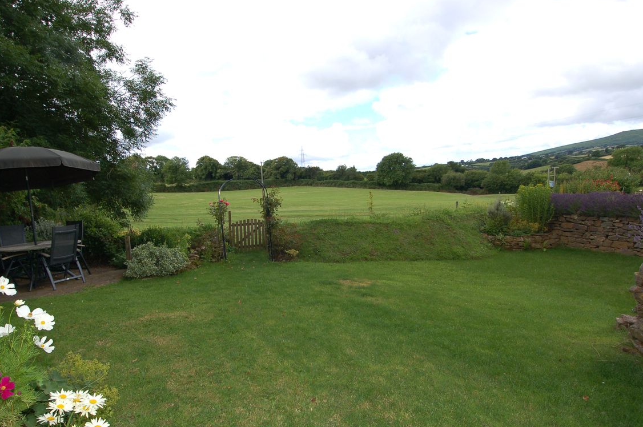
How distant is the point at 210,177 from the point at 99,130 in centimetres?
4601

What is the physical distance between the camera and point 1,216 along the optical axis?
23.3 feet

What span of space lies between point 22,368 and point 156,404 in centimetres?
129

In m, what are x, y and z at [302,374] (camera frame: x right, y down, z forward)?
(-0.18, 1.50, 3.50)

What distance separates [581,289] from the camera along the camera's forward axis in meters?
7.40

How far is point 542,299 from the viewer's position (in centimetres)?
657

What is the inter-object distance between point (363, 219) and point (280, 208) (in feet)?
39.9

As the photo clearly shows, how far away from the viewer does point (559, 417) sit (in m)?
2.99

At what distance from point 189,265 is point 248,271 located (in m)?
1.34

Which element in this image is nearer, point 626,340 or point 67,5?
point 626,340

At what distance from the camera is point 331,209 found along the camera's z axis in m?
22.6

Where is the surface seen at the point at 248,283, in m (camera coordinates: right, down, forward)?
(-1.38, 1.31, 7.00)

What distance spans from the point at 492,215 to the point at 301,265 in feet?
22.4

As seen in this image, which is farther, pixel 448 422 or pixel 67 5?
pixel 67 5

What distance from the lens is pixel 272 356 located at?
12.7 ft

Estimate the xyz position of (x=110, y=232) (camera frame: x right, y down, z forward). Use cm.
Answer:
(-499, 46, 867)

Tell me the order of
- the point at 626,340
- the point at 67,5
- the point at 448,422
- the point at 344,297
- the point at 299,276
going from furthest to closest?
the point at 67,5 → the point at 299,276 → the point at 344,297 → the point at 626,340 → the point at 448,422

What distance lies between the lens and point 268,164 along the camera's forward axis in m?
55.7

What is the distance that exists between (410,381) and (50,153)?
5.76 meters

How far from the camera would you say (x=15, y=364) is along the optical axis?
1.78 metres

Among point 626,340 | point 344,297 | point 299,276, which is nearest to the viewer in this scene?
point 626,340

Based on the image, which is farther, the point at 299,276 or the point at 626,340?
the point at 299,276

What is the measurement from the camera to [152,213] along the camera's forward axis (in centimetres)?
2251
